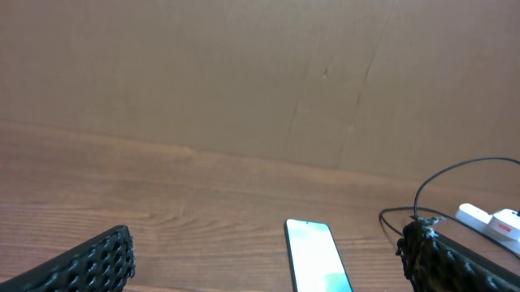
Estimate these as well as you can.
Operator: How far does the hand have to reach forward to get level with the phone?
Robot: 19.0 cm
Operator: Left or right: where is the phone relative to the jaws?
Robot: right
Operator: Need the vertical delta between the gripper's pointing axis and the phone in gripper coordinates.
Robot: down 23.1 cm
